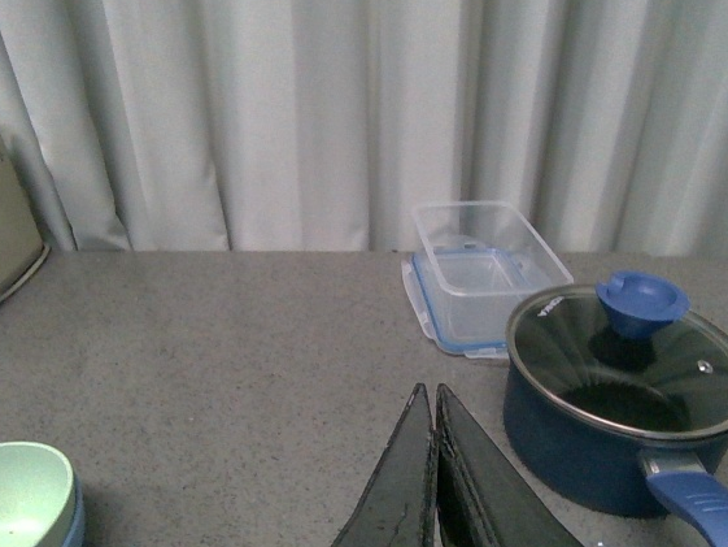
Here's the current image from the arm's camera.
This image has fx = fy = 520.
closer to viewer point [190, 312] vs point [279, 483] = point [279, 483]
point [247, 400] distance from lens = 46.5 cm
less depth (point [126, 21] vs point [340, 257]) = point [126, 21]
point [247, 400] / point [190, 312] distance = 17.5 cm
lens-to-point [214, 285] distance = 64.6 cm
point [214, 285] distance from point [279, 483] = 32.0 cm
